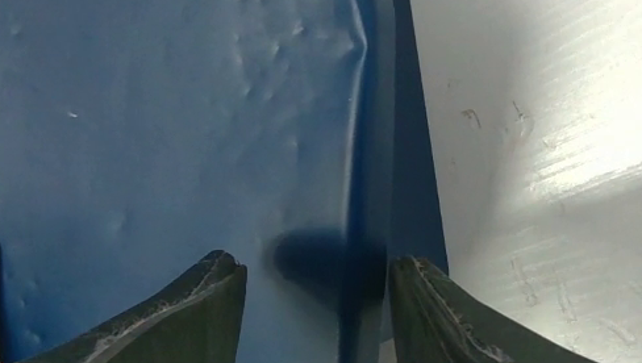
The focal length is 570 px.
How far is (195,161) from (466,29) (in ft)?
0.309

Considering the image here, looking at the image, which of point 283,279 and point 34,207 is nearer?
point 283,279

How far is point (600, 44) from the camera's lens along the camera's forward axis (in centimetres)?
15.6

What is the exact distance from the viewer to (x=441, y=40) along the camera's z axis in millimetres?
188

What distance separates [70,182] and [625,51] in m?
0.181

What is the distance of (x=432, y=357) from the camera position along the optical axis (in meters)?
0.097

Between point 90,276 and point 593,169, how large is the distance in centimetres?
16.9

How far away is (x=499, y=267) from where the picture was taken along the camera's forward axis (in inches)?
6.98

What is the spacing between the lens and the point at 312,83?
14.2cm

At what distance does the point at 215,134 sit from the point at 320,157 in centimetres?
3.5

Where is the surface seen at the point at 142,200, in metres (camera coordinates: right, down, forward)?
(-0.057, 0.006, 0.182)

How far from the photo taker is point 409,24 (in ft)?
0.631

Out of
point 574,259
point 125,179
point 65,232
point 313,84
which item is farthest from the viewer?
point 65,232

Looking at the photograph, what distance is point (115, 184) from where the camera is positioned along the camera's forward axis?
0.188 meters

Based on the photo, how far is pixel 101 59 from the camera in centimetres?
18.4

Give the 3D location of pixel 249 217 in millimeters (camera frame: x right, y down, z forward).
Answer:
(-20, 10, 158)

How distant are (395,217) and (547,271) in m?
0.048

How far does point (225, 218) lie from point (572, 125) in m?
0.102

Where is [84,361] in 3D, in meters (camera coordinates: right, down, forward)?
(-0.031, 0.024, 0.076)

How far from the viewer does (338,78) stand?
0.138m

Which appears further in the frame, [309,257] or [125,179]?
[125,179]

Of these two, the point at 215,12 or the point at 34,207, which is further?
the point at 34,207

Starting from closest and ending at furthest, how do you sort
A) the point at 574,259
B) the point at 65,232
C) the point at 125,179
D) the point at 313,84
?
the point at 313,84 → the point at 574,259 → the point at 125,179 → the point at 65,232
